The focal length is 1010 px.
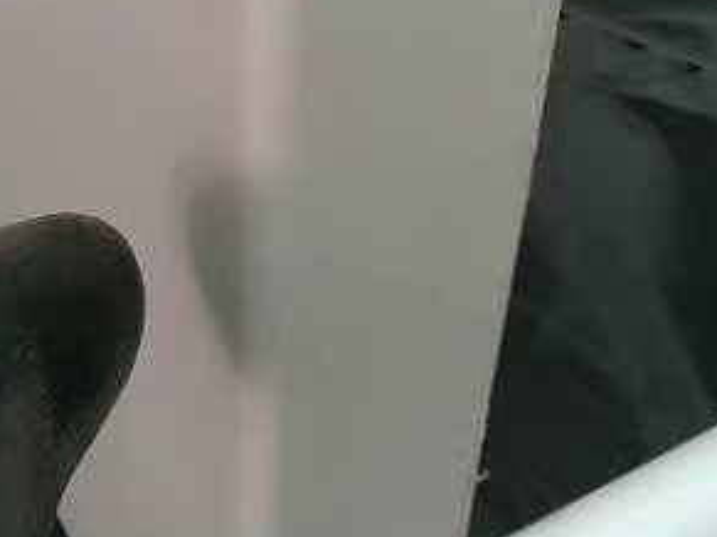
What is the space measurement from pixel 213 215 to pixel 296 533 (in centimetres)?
4.8

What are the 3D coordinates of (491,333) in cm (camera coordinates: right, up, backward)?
(1.8, -0.9, -13.6)

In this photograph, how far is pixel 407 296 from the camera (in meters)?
0.125

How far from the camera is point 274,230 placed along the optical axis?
0.366 feet

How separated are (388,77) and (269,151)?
1.5 cm

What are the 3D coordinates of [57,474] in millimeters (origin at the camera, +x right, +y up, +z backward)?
(-25, -17, -82)

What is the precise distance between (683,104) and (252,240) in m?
0.447

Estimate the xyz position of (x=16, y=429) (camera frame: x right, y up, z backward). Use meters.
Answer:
(-0.025, -0.011, -0.071)

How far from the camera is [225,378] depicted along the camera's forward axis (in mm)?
127

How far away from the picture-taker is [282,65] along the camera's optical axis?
102 mm

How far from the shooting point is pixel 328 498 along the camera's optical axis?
0.450 ft

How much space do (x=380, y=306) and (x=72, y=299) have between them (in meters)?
0.046

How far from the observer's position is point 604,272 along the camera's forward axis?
1.196ft

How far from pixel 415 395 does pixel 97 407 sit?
5.3 centimetres

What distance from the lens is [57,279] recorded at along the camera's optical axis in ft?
0.279

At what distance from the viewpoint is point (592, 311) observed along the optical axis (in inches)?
13.48

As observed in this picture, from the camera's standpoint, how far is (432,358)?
13.3 centimetres
